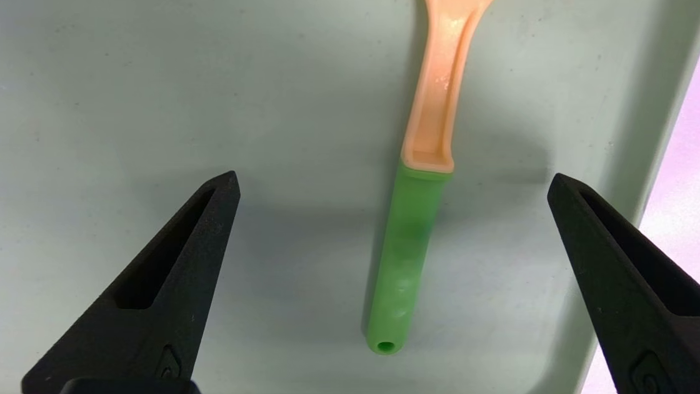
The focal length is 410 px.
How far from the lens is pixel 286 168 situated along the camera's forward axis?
129mm

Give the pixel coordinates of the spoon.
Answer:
[407, 245]

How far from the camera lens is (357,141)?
12.6 centimetres

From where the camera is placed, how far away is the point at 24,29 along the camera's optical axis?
115mm

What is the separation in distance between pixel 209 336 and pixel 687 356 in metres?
0.14

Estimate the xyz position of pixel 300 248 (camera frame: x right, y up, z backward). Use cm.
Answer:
(-1.7, -1.8, -14.0)

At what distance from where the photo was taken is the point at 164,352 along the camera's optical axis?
72 millimetres

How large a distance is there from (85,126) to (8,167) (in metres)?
0.03

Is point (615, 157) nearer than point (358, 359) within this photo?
Yes

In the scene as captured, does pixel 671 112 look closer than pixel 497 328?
Yes

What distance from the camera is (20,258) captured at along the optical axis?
0.464 ft

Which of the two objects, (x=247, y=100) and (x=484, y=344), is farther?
(x=484, y=344)

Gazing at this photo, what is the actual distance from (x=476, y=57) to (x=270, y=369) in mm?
135

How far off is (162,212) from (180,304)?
6.4 cm

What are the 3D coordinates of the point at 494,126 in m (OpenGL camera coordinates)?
(0.045, 0.022, -0.124)

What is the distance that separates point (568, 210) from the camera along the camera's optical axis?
105 mm

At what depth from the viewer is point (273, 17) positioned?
11.4 centimetres

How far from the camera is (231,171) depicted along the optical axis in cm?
12.9
